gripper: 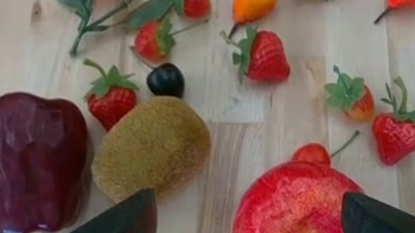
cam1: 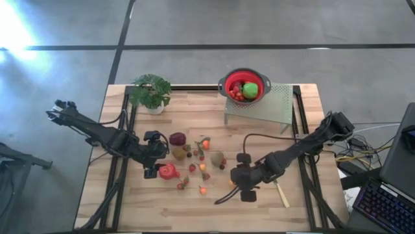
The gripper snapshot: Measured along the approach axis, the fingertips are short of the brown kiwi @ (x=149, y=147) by ten centimetres.
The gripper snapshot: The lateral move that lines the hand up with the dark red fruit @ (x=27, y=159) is eleven centimetres left.
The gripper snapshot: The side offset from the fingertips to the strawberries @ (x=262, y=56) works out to two centimetres right.
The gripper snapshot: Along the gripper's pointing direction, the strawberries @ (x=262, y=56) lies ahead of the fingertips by fifteen centimetres.
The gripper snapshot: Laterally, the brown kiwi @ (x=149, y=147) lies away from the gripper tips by five centimetres left.
